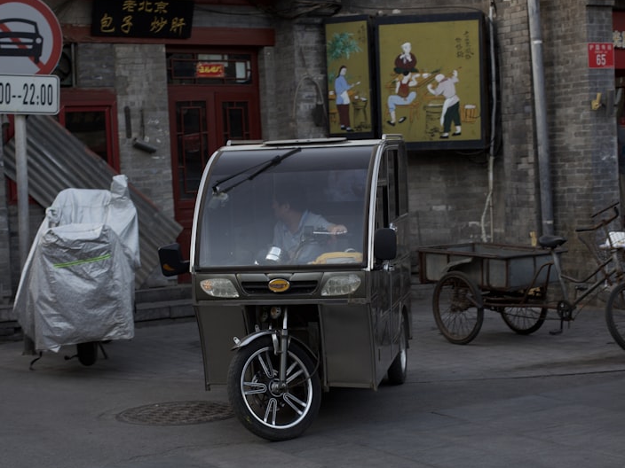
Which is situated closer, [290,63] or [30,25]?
[30,25]

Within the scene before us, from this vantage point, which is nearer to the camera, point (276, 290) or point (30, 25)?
point (276, 290)

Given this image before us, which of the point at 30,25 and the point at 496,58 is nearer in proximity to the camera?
the point at 30,25

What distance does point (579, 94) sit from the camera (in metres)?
14.2

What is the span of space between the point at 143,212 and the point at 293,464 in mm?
7458

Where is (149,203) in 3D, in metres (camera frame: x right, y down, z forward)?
(-2.13, -0.40, 13.92)

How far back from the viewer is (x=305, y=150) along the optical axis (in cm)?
853

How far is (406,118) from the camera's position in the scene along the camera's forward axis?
48.6 ft

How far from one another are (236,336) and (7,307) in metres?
5.45

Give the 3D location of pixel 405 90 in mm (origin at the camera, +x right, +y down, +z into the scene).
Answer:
(1288, -1991, 14788)

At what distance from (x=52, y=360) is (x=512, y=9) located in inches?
306

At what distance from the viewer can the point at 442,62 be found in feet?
48.5

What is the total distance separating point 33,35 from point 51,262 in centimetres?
231

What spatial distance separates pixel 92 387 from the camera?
988 cm

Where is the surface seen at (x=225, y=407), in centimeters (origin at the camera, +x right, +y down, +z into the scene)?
(-72, 145, 888)

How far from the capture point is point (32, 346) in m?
11.1

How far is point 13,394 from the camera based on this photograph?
9.59 meters

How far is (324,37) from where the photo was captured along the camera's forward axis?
1504 centimetres

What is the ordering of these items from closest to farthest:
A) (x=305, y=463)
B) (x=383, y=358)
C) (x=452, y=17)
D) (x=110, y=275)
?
(x=305, y=463)
(x=383, y=358)
(x=110, y=275)
(x=452, y=17)

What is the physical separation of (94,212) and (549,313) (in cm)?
608

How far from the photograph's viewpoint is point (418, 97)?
14.8 metres

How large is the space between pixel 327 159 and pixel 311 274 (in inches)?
42.0

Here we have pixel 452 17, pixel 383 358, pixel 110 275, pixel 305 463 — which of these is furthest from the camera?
pixel 452 17
